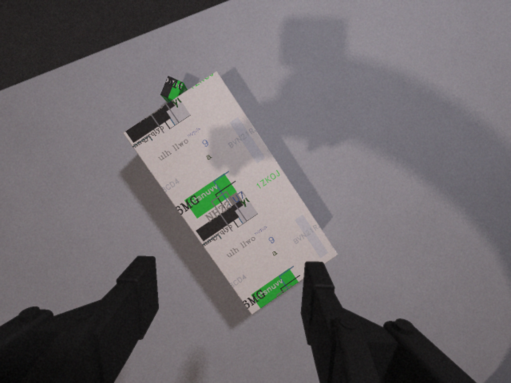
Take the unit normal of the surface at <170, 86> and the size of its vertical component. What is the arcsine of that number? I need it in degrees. 90
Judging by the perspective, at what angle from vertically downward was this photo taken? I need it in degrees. 5
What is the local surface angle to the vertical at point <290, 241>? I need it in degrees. 90
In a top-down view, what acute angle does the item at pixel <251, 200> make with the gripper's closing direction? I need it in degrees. 54
